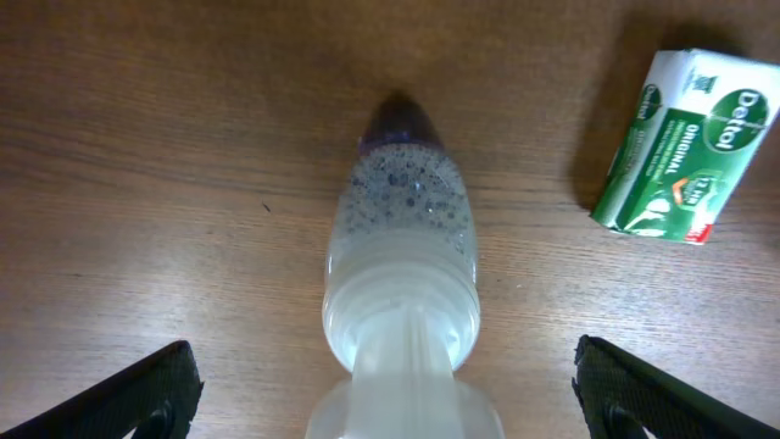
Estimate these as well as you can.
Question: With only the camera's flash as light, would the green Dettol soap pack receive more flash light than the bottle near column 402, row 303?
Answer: no

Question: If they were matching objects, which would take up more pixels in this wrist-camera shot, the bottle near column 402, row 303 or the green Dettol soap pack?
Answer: the bottle

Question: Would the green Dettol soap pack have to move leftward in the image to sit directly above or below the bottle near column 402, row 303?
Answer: yes

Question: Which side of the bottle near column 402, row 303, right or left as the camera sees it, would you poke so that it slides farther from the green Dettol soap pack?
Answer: right

